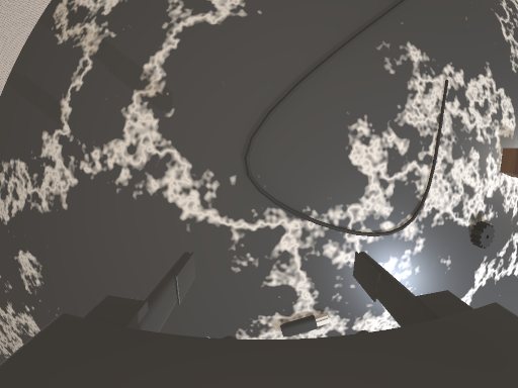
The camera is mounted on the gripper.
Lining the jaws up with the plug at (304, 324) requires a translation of 4.1 centimetres to the right and 12.1 centimetres down.
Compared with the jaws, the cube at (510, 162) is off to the right.
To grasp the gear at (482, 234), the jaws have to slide right.
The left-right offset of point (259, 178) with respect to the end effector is 0.9 centimetres to the left.
